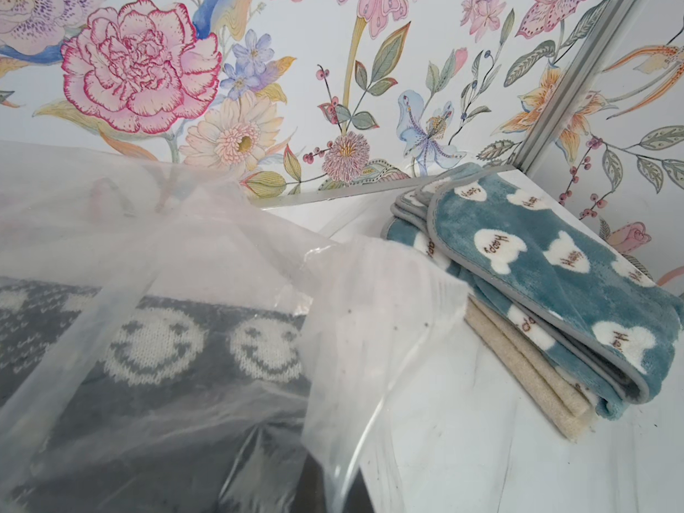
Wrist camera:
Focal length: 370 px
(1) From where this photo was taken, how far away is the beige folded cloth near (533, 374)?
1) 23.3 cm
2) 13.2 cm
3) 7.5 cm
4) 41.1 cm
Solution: 4
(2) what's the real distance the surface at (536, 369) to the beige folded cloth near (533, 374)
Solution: 0.7 cm
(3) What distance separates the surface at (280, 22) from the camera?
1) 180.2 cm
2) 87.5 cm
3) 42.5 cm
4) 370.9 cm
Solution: 3
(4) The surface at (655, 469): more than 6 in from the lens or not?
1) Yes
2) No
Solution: 1
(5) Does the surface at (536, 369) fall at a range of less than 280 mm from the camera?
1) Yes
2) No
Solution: 2
